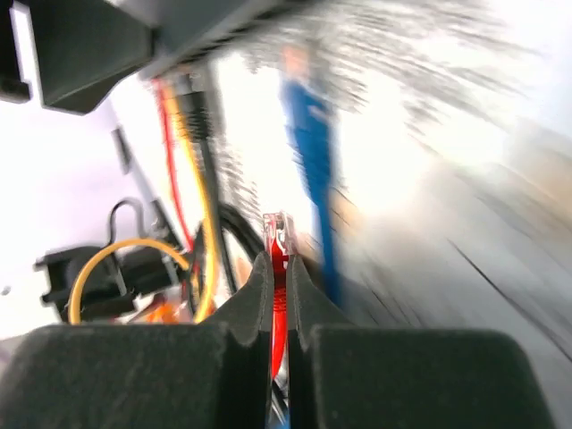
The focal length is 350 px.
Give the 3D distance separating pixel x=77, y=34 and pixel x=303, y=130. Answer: 114 mm
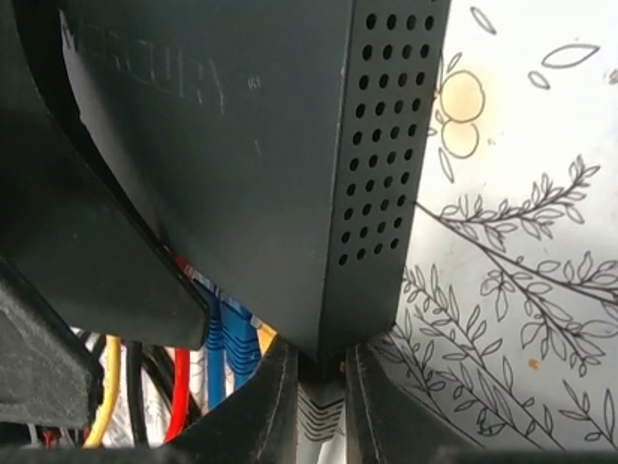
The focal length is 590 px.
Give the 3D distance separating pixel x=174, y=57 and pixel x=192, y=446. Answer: 96 mm
